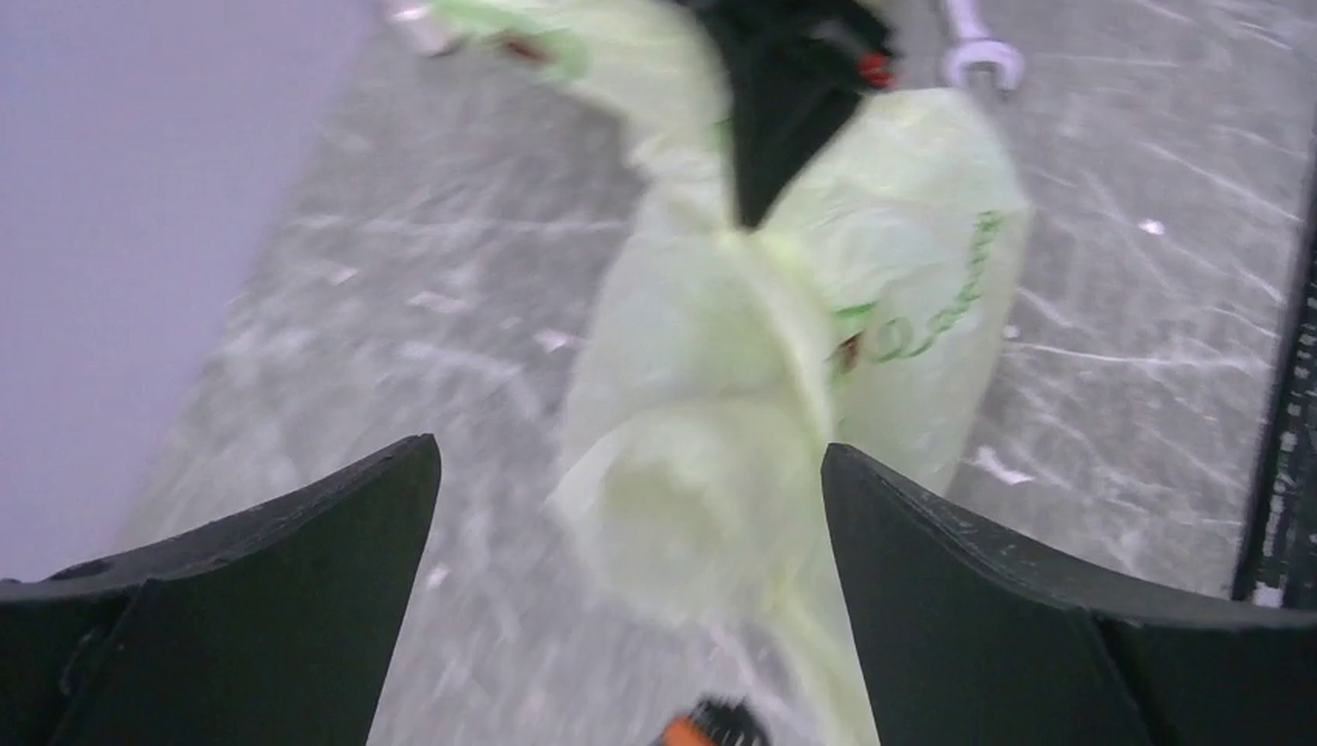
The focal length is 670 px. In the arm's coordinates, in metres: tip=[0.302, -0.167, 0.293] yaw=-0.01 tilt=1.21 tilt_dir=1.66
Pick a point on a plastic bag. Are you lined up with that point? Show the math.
Plastic bag: pixel (802, 334)
Where the gripper would land if it went straight down: (761, 544)
Error right in the picture: about 0.035 m
Error up in the picture: about 0.082 m
Picture right, in the arm's axes = (cos(yaw), sin(yaw)) = (cos(-0.01), sin(-0.01)) = (1.000, -0.010)
Picture up, in the arm's axes = (-sin(yaw), cos(yaw)) = (0.010, 1.000)
Move = error right * picture right + error up * picture up = 0.035 * (1.000, -0.010) + 0.082 * (0.010, 1.000) = (0.036, 0.082) m
Goal = tip + move = (0.302, -0.167) + (0.036, 0.082) = (0.338, -0.085) m
Length of the move = sqrt(0.036^2 + 0.082^2) = 0.090 m
Lined up (within 0.02 m)? 0.090 >= 0.02, so no
